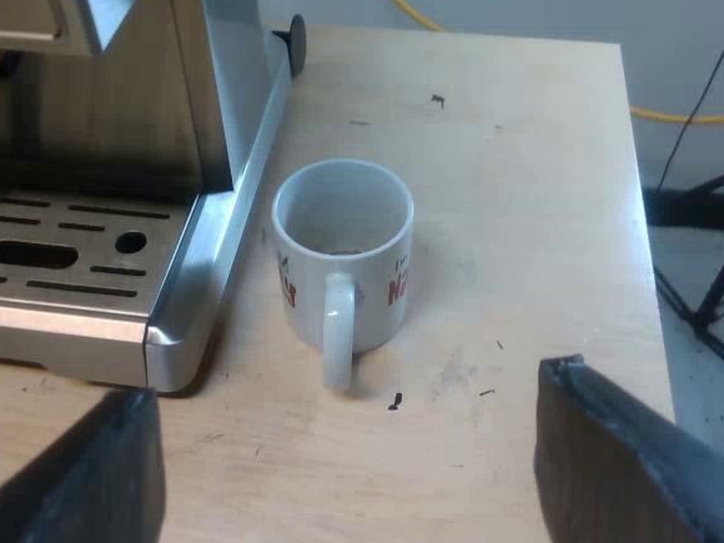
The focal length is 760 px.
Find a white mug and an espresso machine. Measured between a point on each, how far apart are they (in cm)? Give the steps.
White mug: pixel (342, 212), depth ≈ 48.0 cm
Espresso machine: pixel (109, 80), depth ≈ 45.2 cm
Offset across the image ≈ 15.7 cm
Depth offset = 48.0 − 45.2 = 2.8 cm
Total distance = √(offset across the image² + depth offset²) = √(15.7² + 2.8²) = 15.9 cm
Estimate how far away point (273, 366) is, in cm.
47.7
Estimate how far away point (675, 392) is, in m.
1.30
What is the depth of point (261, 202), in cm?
57.3
